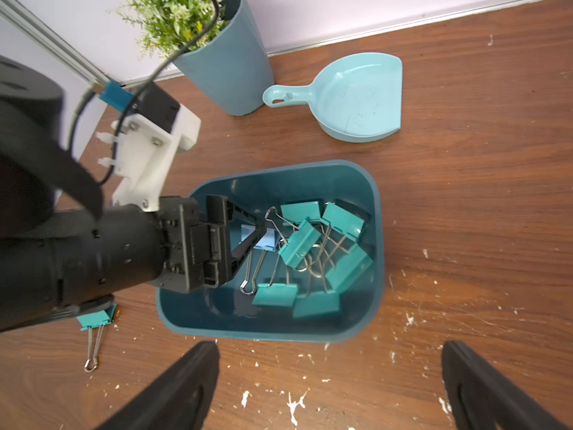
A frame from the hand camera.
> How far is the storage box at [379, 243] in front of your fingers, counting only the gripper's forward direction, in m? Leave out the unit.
0.121
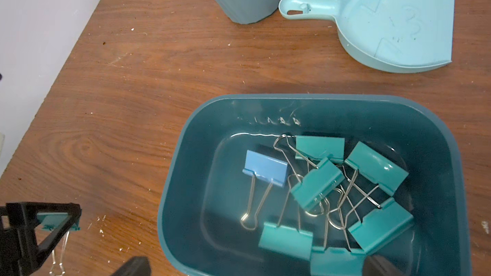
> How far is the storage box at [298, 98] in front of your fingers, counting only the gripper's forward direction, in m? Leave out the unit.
0.153
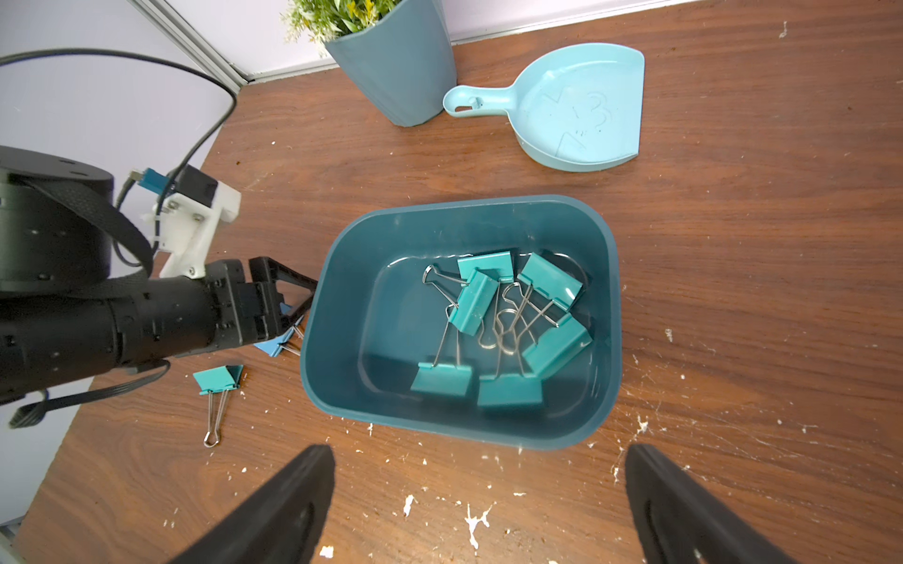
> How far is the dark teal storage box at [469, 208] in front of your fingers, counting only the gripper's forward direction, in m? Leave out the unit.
0.197
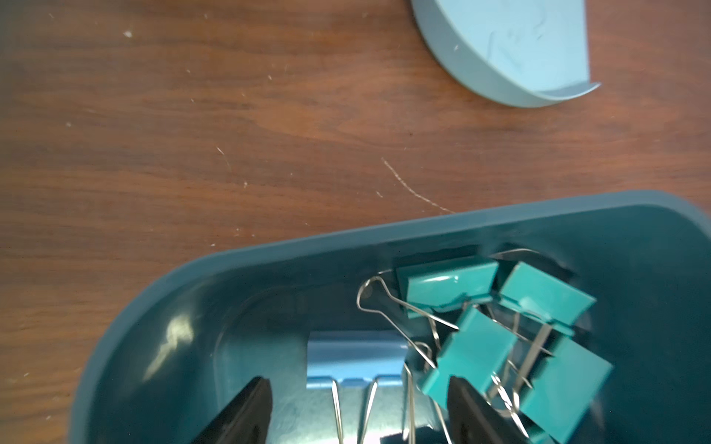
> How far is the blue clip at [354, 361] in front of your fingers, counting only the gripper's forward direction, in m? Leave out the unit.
0.024
